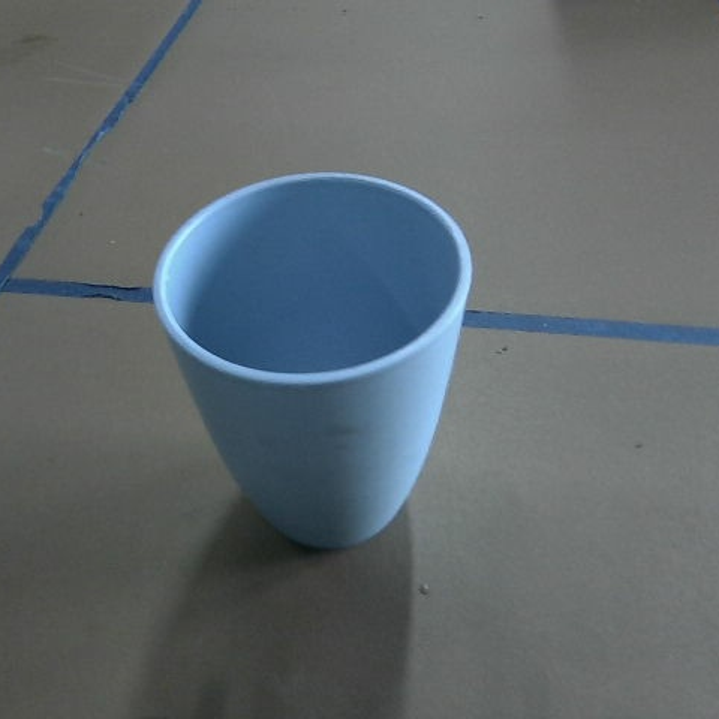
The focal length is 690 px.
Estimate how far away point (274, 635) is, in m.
0.22
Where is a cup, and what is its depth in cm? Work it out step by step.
Pixel: (310, 292)
Edge pixels: (262, 514), (335, 172)
Size in the image = sqrt((335 - 262)^2 + (514 - 172)^2) = 350 px
Actual size: about 10.6 cm
Depth = focal length * actual size / size in the image = 690 * 10.6 / 350 = 20.9 cm
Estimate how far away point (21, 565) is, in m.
0.24
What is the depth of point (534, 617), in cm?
21.7
